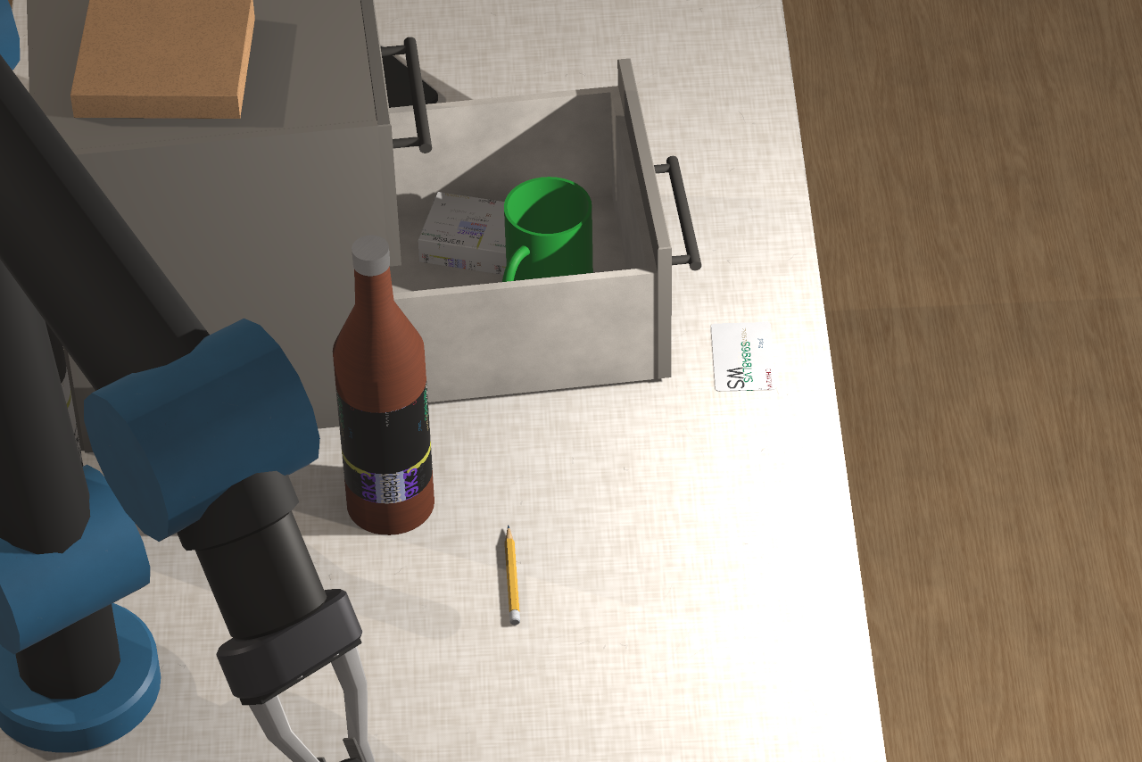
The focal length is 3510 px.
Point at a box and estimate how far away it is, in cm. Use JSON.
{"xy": [465, 234], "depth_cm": 321.6}
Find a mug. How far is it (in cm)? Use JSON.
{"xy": [548, 229], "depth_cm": 318.3}
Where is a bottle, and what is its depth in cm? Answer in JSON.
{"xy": [382, 402], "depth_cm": 289.2}
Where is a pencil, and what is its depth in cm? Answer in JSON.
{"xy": [511, 578], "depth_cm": 295.8}
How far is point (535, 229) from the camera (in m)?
3.180
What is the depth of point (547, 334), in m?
3.068
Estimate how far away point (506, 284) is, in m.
3.026
